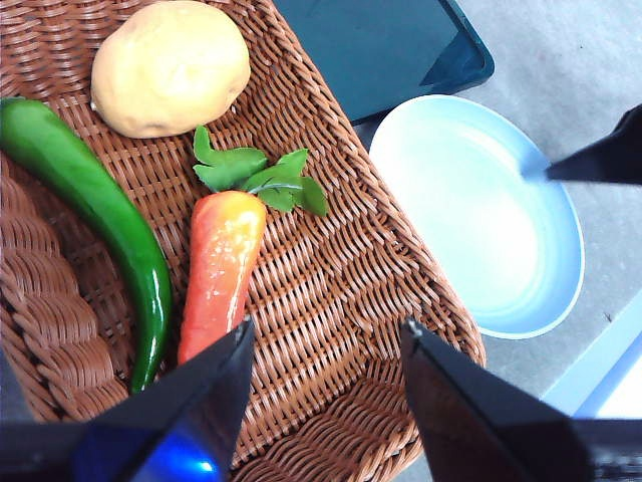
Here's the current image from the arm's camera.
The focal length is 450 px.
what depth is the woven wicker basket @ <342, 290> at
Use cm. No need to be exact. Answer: 28
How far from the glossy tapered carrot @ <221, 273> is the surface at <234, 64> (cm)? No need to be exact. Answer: 12
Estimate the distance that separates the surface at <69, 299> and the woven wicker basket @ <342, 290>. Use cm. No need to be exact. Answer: 15
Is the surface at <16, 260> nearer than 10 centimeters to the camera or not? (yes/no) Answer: no
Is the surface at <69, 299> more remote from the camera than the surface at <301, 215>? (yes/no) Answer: no
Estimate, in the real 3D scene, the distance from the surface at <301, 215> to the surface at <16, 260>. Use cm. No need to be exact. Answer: 15
